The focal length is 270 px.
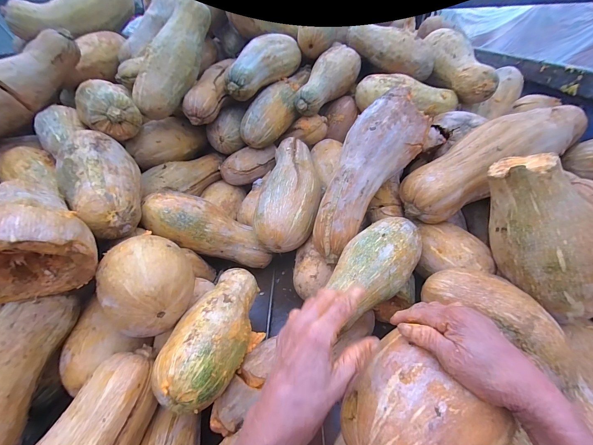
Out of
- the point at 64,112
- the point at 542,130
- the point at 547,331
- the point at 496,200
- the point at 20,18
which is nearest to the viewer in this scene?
the point at 547,331

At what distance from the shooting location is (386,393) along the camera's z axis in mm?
261

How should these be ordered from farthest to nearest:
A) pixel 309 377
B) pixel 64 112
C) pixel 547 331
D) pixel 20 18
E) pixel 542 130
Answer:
pixel 20 18 > pixel 64 112 > pixel 542 130 > pixel 547 331 > pixel 309 377

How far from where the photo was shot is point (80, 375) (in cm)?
39.8

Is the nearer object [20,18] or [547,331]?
[547,331]

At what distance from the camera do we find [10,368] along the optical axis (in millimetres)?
362

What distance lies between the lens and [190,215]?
0.581 m

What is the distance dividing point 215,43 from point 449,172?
2.568 ft

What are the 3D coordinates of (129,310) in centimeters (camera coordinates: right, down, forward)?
(-22.7, 11.9, 36.2)

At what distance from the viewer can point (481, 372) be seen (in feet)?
0.802

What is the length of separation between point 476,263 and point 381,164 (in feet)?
0.787

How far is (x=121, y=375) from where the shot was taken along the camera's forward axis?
13.59 inches

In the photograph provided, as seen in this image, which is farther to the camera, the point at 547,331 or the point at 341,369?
the point at 547,331

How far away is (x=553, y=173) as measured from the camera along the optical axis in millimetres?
356

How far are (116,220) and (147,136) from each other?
323 mm

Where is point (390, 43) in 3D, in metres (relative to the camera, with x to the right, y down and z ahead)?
(0.256, -0.492, 0.731)

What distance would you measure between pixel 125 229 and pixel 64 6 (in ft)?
2.422

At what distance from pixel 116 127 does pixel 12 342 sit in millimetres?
411

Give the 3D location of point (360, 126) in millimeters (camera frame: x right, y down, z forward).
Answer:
(126, -190, 524)

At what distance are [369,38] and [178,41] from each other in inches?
19.89

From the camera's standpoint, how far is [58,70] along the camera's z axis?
0.651 metres

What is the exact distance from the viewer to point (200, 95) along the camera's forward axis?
66.2cm

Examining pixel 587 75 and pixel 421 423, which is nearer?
pixel 421 423
